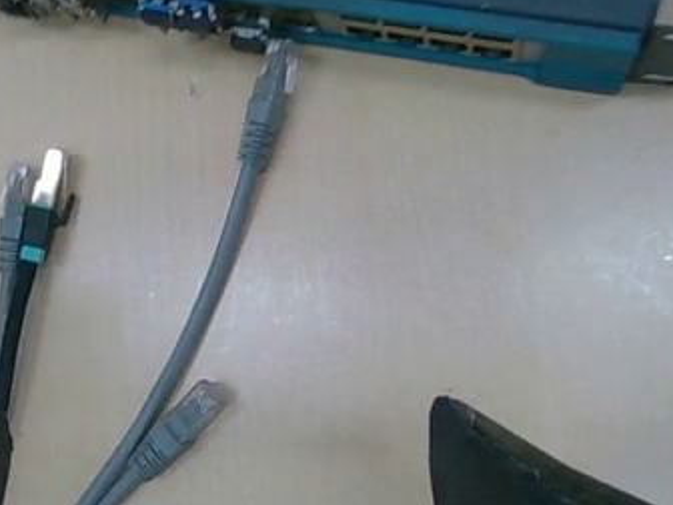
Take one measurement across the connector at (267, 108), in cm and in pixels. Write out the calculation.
True span ≈ 4.3 cm
Endpoints: (250, 161), (290, 41)
Span in pixels = √((290 − 250)² + (161 − 41)²) = 126 px
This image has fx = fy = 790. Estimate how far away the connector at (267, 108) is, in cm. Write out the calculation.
Distance = focal length × true span / span in pixels = 790 × 4.3 / 126 = 27.0 cm
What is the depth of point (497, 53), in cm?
25.0
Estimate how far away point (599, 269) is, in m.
0.25
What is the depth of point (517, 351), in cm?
25.8
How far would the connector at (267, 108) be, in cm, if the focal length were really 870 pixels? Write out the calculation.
Distance = focal length × true span / span in pixels = 870 × 4.3 / 126 = 29.7 cm
